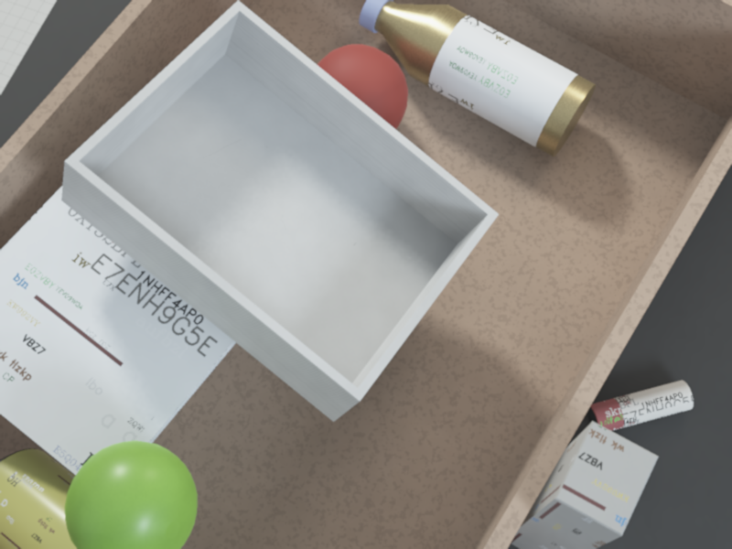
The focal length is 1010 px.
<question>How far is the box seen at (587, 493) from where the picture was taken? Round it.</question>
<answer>Roughly 51 centimetres</answer>
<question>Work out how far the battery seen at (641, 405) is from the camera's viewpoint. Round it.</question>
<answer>Roughly 70 centimetres</answer>
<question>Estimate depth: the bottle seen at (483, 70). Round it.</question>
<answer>Roughly 75 centimetres</answer>
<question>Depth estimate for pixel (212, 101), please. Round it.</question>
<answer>Roughly 68 centimetres</answer>
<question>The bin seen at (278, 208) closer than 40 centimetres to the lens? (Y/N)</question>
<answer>N</answer>
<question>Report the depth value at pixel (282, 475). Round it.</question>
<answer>Roughly 69 centimetres</answer>
